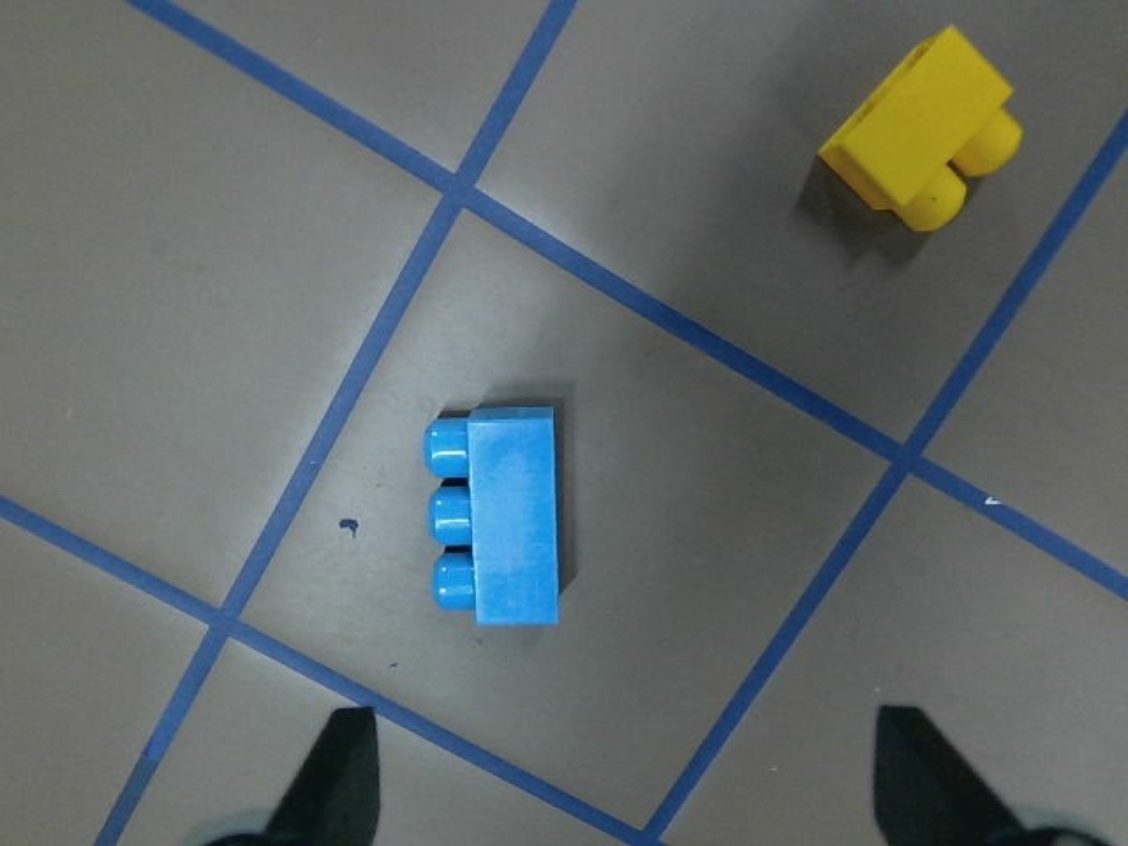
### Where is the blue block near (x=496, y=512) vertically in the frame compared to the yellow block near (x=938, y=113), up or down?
down

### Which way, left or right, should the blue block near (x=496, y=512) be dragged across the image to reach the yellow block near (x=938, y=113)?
right

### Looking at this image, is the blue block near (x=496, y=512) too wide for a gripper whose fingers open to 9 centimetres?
No

